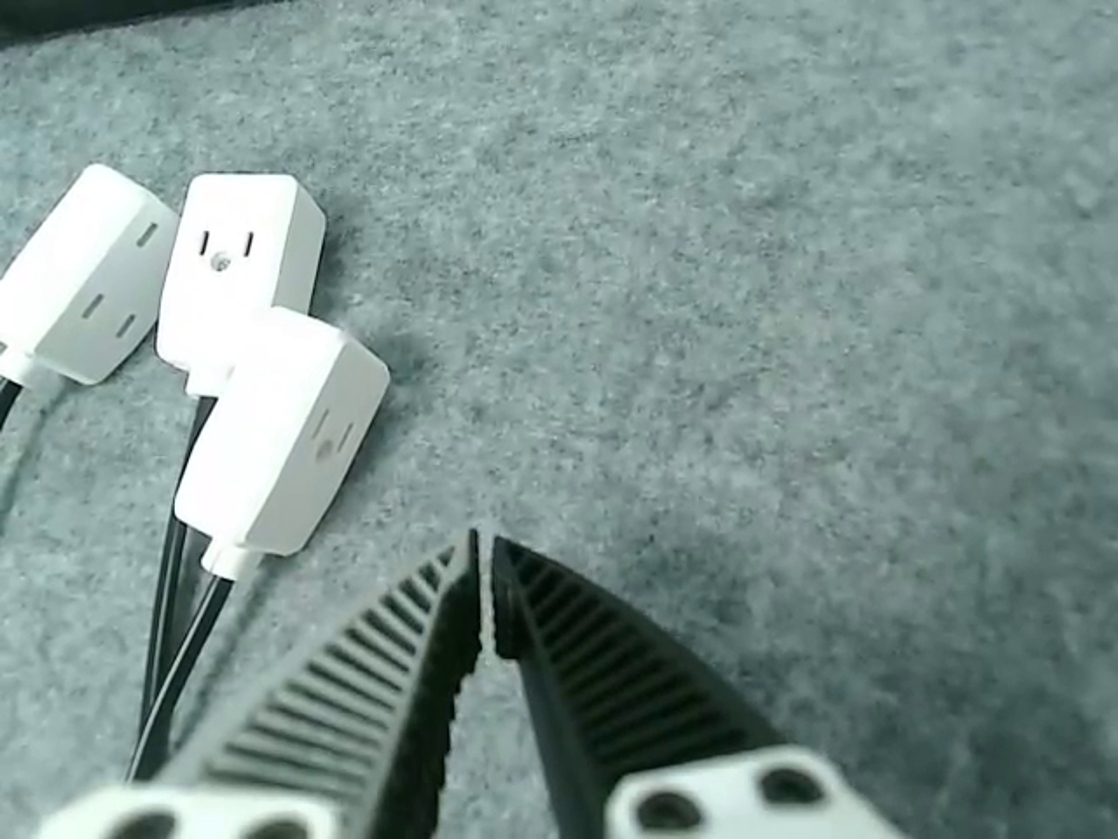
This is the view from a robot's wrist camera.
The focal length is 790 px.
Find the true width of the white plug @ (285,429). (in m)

approx. 0.031 m

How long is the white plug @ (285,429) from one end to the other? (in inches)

approx. 2.2 in

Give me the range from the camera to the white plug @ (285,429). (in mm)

approx. 160 mm

